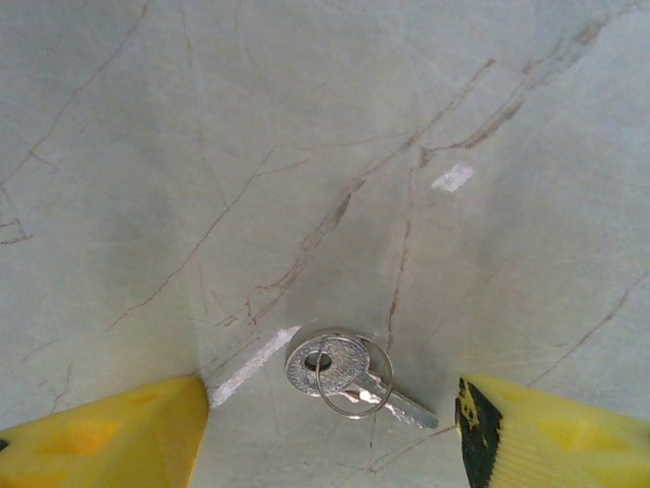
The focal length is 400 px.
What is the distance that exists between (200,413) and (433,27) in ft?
0.310

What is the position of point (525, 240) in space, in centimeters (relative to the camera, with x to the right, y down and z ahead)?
(4.3, -0.1, 8.3)

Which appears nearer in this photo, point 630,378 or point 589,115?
point 589,115

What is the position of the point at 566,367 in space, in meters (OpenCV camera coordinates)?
(0.061, 0.030, 0.098)

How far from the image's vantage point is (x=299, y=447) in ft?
0.334

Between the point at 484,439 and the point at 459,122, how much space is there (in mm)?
62

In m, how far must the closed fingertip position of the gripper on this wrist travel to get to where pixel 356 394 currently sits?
0.008

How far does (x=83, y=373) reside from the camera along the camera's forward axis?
3.44 inches

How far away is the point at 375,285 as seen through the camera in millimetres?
84

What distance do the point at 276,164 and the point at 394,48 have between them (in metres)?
0.028

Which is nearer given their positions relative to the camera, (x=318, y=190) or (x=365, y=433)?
(x=318, y=190)

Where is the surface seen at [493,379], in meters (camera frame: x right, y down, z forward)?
(0.037, 0.029, 0.086)

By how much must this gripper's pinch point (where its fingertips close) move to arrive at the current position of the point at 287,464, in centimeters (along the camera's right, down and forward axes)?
(-1.0, 2.2, 1.1)

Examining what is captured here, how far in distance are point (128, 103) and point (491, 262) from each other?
0.249 feet

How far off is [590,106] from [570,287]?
0.039 metres

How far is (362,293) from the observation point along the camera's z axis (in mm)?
85

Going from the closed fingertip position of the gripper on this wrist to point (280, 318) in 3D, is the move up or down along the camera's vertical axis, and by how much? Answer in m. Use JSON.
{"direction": "up", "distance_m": 0.019}

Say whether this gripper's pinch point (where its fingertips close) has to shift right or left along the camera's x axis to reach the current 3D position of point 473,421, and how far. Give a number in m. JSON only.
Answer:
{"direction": "right", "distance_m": 0.031}

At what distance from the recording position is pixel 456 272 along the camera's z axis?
0.278 feet

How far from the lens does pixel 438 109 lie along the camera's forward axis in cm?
7.1

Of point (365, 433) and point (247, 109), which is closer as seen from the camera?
point (247, 109)

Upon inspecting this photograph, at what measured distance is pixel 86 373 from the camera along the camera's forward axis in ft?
0.287

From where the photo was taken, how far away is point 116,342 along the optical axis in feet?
0.278

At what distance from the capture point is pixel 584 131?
75mm

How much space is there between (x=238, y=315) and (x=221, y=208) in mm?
24
